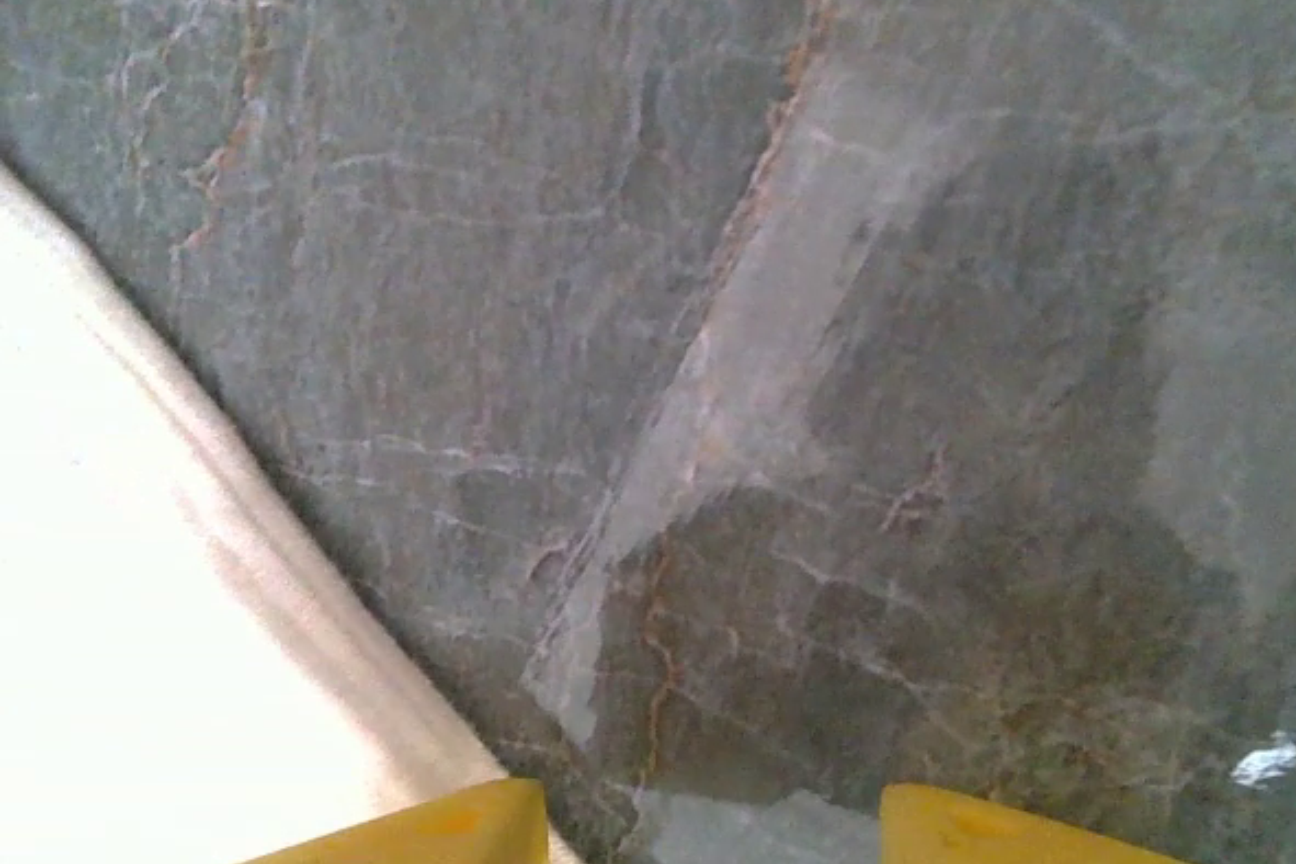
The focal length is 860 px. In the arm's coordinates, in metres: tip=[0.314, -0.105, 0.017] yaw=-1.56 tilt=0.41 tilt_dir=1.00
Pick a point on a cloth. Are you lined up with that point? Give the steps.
Cloth: at (211, 711)
Spot straight below the gripper: (726, 799)
Error right in the image ≈ -0.072 m
Error up in the image ≈ 0.001 m
Image right, in the arm's axes = (cos(yaw), sin(yaw)) = (cos(-1.56), sin(-1.56)) = (0.011, -1.000)
Image up, in the arm's axes = (-sin(yaw), cos(yaw)) = (1.000, 0.011)
Move = error right × image right + error up × image up = -0.072 × (0.011, -1.000) + 0.001 × (1.000, 0.011) = (0.000, 0.072) m
New position = tip + move = (0.314, -0.105) + (0.000, 0.072) = (0.314, -0.033) m
Length of the move = √(0.000² + 0.072²) = 0.072 m
Lined up (within 0.02 m)? 0.072 ≥ 0.02, so no
